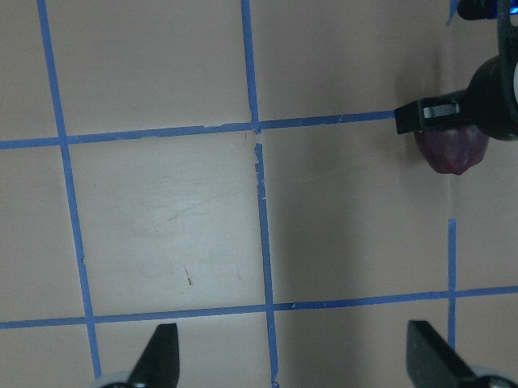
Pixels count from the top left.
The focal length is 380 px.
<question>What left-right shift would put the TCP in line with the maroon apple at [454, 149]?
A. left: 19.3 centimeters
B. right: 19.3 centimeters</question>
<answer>B.</answer>
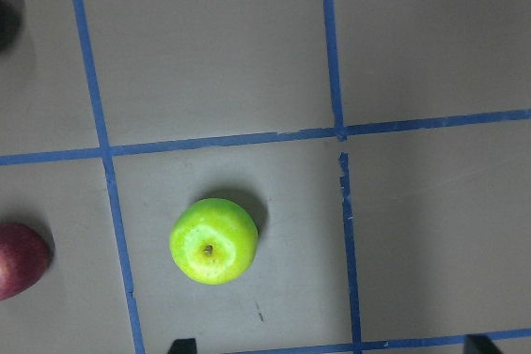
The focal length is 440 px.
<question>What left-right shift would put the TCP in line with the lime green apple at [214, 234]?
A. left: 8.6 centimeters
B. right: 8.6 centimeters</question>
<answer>A.</answer>
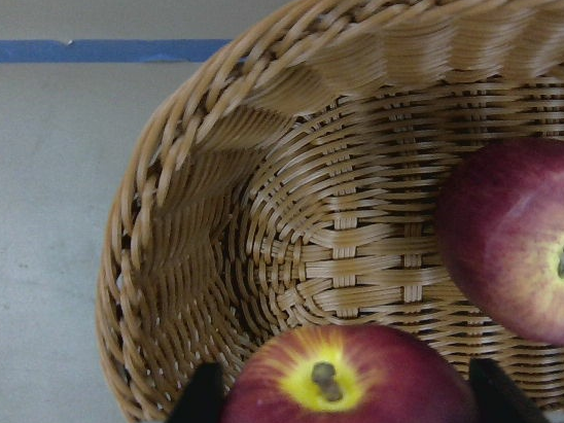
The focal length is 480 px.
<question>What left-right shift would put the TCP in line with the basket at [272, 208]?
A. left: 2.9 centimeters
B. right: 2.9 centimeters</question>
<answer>A.</answer>
